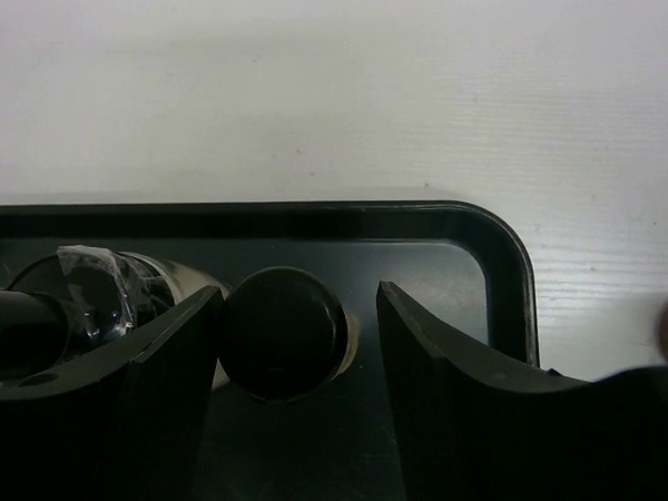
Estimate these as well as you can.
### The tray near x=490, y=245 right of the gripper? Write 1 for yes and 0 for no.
1

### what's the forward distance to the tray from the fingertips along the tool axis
about 5.5 cm

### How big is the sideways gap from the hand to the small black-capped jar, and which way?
0.4 cm left

